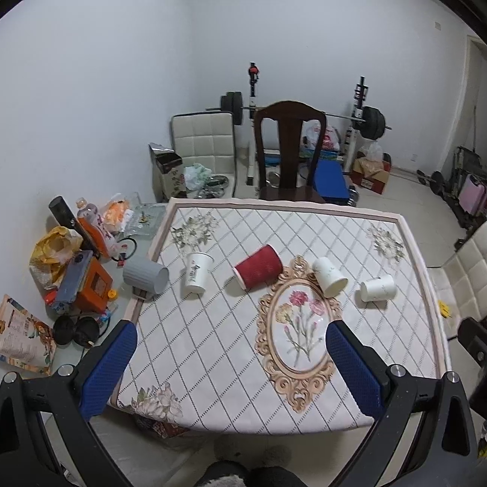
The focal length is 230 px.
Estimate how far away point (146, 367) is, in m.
0.465
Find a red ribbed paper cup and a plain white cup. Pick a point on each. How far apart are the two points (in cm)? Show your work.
Red ribbed paper cup: pixel (260, 268), depth ~ 54.3 cm
Plain white cup: pixel (329, 276), depth ~ 51.6 cm
Gap across the image ~ 16.7 cm
Depth gap = 54.3 - 51.6 = 2.7 cm
Distance = sqrt(gap across the image**2 + depth gap**2) = sqrt(16.7**2 + 2.7**2) = 16.9 cm
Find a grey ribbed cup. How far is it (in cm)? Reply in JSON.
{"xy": [145, 274], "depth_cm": 53.8}
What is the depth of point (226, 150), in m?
1.351
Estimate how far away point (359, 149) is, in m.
1.886
